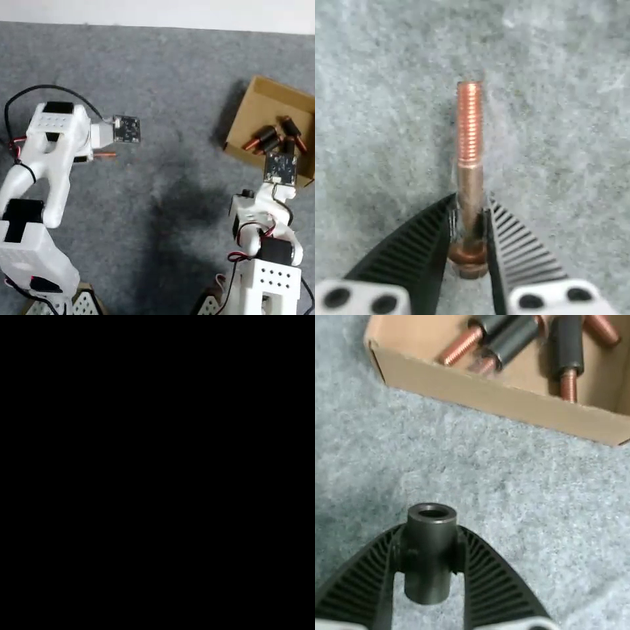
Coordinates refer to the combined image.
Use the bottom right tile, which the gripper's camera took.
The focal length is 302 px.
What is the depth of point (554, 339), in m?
0.18
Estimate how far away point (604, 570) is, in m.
0.16
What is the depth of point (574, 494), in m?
0.17
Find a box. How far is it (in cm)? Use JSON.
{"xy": [493, 392], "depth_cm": 15.7}
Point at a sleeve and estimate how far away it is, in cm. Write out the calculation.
Pixel: (428, 573)
Edges: (430, 503), (430, 604)
Span in the image = 604 - 503 = 101 px
Actual span: about 3.8 cm
Depth = focal length * actual span / span in the image = 302 * 3.8 / 101 = 11.4 cm
